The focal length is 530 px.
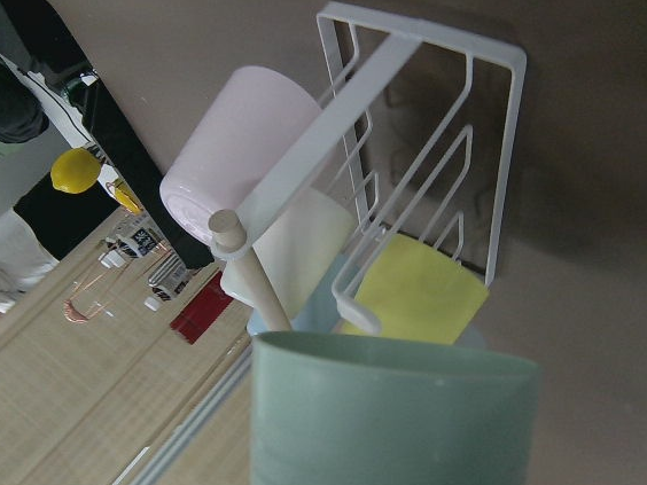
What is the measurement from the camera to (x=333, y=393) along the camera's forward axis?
0.373 feet

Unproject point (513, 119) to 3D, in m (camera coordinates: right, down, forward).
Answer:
(0.110, -0.071, 0.309)

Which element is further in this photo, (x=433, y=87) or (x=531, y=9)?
(x=433, y=87)

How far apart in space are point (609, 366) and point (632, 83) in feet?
0.92

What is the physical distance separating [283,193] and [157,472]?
1281 millimetres

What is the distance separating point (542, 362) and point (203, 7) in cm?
44.1

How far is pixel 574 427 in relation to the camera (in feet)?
1.89

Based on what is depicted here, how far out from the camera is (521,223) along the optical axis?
38.0 cm

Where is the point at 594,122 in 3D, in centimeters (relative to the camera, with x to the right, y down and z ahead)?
(14.5, -6.4, 28.2)

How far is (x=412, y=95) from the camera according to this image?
1.163 feet

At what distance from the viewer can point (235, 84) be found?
297 mm

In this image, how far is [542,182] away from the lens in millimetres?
340

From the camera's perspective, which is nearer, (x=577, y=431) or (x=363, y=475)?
(x=363, y=475)

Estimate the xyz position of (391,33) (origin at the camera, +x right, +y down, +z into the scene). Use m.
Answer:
(0.039, -0.120, 0.306)

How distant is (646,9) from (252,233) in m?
0.20

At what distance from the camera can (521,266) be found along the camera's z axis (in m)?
0.42

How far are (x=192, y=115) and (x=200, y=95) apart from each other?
50 millimetres

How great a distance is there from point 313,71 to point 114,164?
44.1 cm

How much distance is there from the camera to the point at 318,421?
0.12 meters

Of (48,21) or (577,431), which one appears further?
(48,21)

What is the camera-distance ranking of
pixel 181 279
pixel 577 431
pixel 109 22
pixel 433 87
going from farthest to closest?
pixel 181 279, pixel 577 431, pixel 109 22, pixel 433 87

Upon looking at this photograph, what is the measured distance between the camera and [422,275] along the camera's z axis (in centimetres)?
30.5

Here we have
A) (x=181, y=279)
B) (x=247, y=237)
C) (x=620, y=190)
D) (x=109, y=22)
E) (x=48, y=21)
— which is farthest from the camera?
(x=181, y=279)
